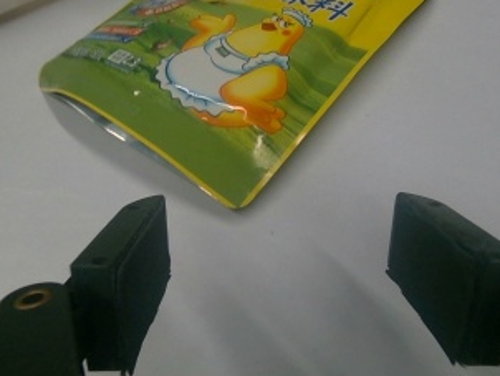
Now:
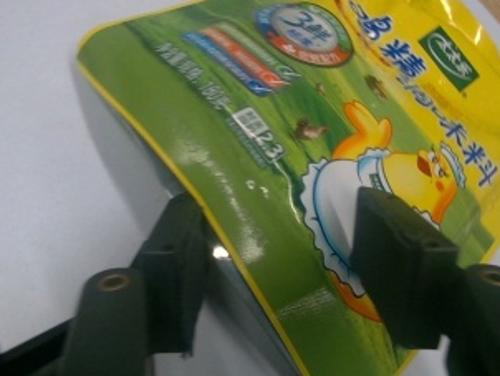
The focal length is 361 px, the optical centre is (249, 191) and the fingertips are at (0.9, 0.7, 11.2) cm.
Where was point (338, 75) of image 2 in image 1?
[186, 8]
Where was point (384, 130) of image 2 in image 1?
[228, 21]
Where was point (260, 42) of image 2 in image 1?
[130, 18]
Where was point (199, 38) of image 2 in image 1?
[92, 35]
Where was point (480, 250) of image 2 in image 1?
[351, 62]
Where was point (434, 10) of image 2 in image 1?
out of view
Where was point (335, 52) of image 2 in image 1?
out of view
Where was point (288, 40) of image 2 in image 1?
[149, 8]
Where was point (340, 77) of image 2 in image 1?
[187, 8]
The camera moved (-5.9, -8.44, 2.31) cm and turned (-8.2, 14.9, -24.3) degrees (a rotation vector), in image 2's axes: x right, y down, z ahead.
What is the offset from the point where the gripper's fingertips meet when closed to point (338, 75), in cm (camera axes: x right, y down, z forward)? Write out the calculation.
Match in image 1: (186, 8)
Lens distortion: small
With the camera's turn undone = (186, 8) rotated by (8.2, -14.9, 24.3) degrees = (183, -107)
Shift in y = -107 - 75 = -182 px
Pixels from centre = -107 - 191 = -298 px
Depth = (focal length × move down - pixels from centre × move ahead) / shift = (361 × (-8.44) - (-298) × 2.31) / (-182) = (-3046.84 - (-688.38)) / (-182) = -2358.46 / (-182) = 13.0 cm
Right of the camera = (x - centre x) × depth / focal length = (338 - 249) × 13.0 / 361 = 3.2 cm
Down from the camera = (y - centre y) × depth / focal length = (75 - 191) × 13.0 / 361 = -4.2 cm
Offset = (right, down, depth) - fingertips = (3.2, -4.2, 13.0) - (0.9, 0.7, 11.2) = (2.3, -4.9, 1.8) cm
Between the fingers? no
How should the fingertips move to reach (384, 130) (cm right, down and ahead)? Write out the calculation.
Match in image 1: (228, 21)
Lens distortion: small
With the camera's turn undone = (228, 21) rotated by (8.2, -14.9, 24.3) degrees = (221, -64)
Shift in y = -64 - 130 = -194 px
Pixels from centre = -64 - 191 = -255 px
Depth = (focal length × move down - pixels from centre × move ahead) / shift = (361 × (-8.44) - (-255) × 2.31) / (-194) = (-3046.84 - (-589.05)) / (-194) = -2457.79 / (-194) = 12.7 cm
Right of the camera = (x - centre x) × depth / focal length = (384 - 249) × 12.7 / 361 = 4.7 cm
Down from the camera = (y - centre y) × depth / focal length = (130 - 191) × 12.7 / 361 = -2.1 cm
Offset = (right, down, depth) - fingertips = (4.7, -2.1, 12.7) - (0.9, 0.7, 11.2) = (3.8, -2.8, 1.5) cm
Between the fingers? no
